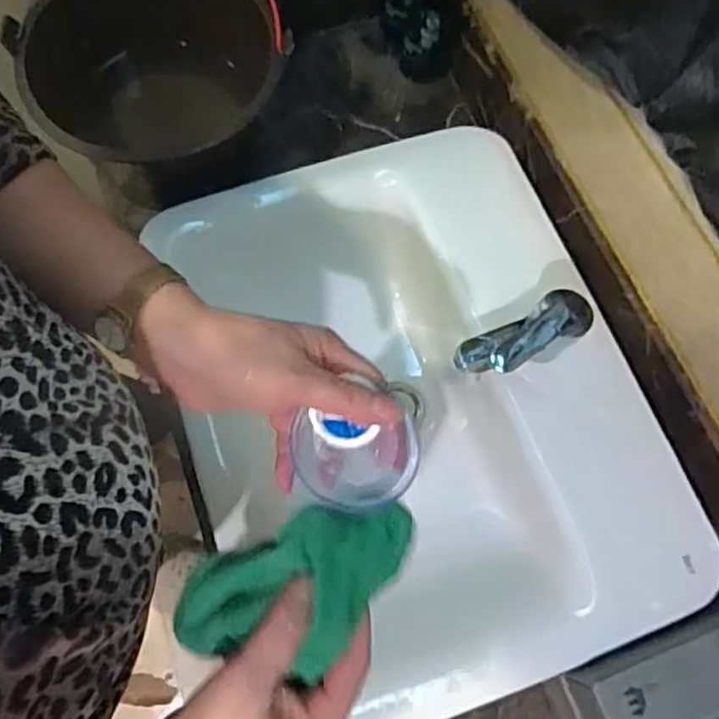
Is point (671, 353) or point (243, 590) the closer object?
point (243, 590)

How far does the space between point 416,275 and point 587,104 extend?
9.72 inches

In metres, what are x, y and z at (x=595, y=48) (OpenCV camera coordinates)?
(0.192, -0.257, 0.538)

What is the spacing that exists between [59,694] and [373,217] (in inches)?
21.58

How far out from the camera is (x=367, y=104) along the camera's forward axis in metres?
0.89

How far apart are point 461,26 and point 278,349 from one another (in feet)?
2.16

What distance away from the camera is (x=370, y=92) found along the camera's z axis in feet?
2.91

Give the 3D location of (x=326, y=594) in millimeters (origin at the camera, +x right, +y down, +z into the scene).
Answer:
(-20, 127, 371)

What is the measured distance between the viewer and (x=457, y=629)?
63.0 centimetres

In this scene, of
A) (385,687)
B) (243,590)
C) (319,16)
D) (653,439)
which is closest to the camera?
(243,590)

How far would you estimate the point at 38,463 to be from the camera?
0.27 metres

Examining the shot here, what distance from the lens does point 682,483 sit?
659 mm

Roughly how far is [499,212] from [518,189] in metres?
0.03

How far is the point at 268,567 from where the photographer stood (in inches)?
15.31

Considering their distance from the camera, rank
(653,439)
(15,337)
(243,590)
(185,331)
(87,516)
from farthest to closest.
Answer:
(653,439) → (243,590) → (185,331) → (87,516) → (15,337)

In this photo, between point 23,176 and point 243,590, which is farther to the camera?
point 243,590

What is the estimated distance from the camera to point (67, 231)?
33.9 centimetres

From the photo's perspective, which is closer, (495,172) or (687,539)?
(687,539)

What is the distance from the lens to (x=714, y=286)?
2.040 ft

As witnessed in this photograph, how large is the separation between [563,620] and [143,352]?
0.46 m

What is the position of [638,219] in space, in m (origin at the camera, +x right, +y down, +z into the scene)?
(0.277, -0.144, 0.681)

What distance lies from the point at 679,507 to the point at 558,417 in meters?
0.13

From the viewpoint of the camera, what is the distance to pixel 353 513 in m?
0.38
